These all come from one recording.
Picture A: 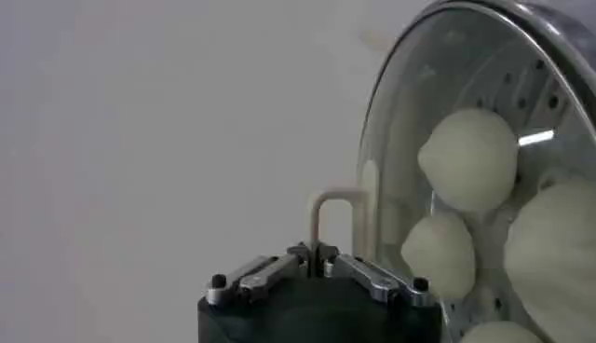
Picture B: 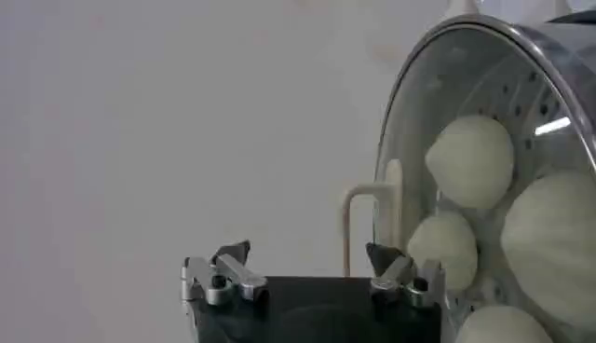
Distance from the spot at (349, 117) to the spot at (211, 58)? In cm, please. approximately 29.0 cm
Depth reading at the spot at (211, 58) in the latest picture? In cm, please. approximately 59.5 cm
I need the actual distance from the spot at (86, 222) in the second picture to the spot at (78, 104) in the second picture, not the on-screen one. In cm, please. approximately 22.0 cm
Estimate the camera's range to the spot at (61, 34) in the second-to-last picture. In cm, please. approximately 54.3 cm
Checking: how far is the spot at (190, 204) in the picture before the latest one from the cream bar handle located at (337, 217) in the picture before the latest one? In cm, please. approximately 24.9 cm
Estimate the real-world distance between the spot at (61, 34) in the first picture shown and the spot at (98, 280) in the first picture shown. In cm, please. approximately 43.5 cm
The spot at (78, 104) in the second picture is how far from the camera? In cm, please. approximately 57.2 cm
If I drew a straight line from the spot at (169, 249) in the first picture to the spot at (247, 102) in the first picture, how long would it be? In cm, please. approximately 28.3 cm
